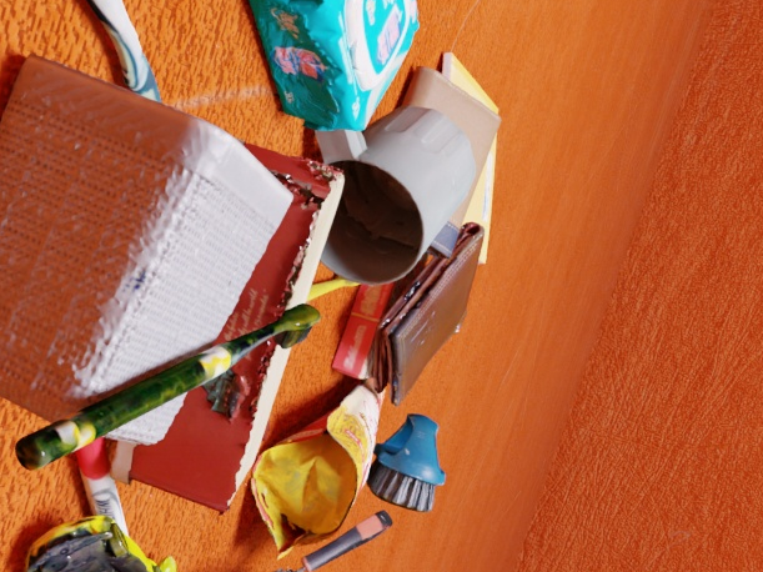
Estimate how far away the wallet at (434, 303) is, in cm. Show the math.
Edge pixels: (484, 232), (372, 376)
Actual span parallel to the image plane: about 14.0 cm
Span in pixels = sqrt((484 - 372)^2 + (376 - 232)^2) = 182 px
Focal length: about 1150 px
Distance from the camera = focal length * actual span / span in pixels = 1150 * 14.0 / 182 = 88.5 cm
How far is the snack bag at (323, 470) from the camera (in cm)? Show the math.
Edge pixels: (252, 492), (381, 400)
Actual span parallel to the image plane: about 12.1 cm
Span in pixels = sqrt((381 - 252)^2 + (492 - 400)^2) = 158 px
Distance from the camera = focal length * actual span / span in pixels = 1150 * 12.1 / 158 = 88.1 cm
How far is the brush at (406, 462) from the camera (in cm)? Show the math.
Edge pixels: (415, 413), (415, 511)
Actual span parallel to the image plane: about 7.8 cm
Span in pixels = 511 - 413 = 98 px
Distance from the camera = focal length * actual span / span in pixels = 1150 * 7.8 / 98 = 91.5 cm
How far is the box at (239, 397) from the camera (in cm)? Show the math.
Edge pixels: (317, 160), (165, 490)
Actual span parallel to the image plane: about 17.6 cm
Span in pixels = sqrt((317 - 165)^2 + (490 - 160)^2) = 363 px
Distance from the camera = focal length * actual span / span in pixels = 1150 * 17.6 / 363 = 55.8 cm
